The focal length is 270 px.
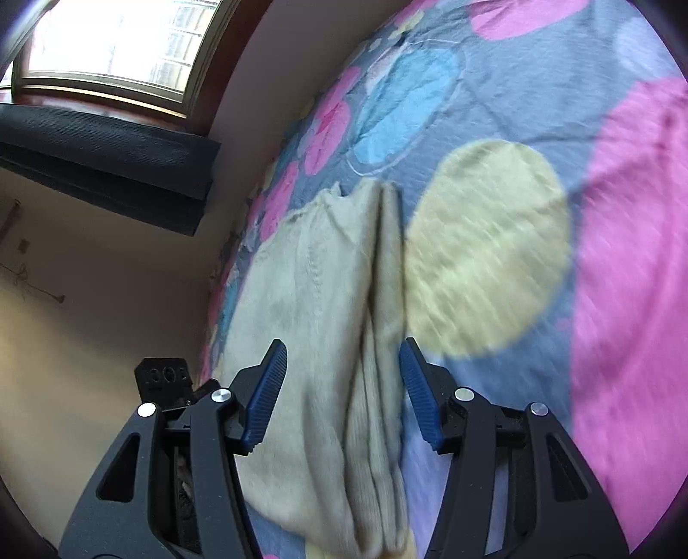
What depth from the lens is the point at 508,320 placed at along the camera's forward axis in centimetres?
8.2

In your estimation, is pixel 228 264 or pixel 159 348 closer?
pixel 228 264

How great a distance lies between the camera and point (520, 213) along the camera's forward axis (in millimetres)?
87

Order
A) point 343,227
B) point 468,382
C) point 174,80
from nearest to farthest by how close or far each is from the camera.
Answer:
point 468,382, point 343,227, point 174,80

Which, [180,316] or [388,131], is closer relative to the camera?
[388,131]

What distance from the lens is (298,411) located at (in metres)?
0.136

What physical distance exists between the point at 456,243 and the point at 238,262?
24.76 inches

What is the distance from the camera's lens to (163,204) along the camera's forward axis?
2.150ft

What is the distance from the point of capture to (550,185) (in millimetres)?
75

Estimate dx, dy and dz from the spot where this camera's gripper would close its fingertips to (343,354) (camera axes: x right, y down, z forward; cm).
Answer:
(-0.1, 0.1, -0.3)

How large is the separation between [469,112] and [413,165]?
0.053 metres

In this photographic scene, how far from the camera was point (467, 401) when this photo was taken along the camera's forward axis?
0.070 metres

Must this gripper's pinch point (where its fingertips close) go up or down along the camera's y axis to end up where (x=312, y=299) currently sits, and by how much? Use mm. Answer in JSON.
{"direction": "up", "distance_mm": 23}

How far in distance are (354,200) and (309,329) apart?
0.090 meters

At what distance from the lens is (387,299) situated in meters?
0.135

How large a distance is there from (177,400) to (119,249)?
1.317 metres

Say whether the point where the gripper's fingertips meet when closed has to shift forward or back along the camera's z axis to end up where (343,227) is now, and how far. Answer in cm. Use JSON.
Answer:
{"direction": "forward", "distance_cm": 4.1}

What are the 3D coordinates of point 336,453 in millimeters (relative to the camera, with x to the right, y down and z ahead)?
(-3, 84, 106)

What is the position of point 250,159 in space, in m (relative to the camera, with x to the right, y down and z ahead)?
(-0.274, -0.348, 0.689)

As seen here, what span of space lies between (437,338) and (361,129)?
23.4cm

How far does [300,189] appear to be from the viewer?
0.360 m

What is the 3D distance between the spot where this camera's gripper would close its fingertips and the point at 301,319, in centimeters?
5.5

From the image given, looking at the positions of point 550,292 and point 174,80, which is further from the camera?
point 174,80

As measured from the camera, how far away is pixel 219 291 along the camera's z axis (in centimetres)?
86.5

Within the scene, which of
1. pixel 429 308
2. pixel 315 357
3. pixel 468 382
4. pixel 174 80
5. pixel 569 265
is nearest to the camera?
pixel 569 265

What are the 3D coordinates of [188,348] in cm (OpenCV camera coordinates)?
(-80.9, 36.8, 117.4)

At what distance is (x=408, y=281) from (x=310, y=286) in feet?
0.236
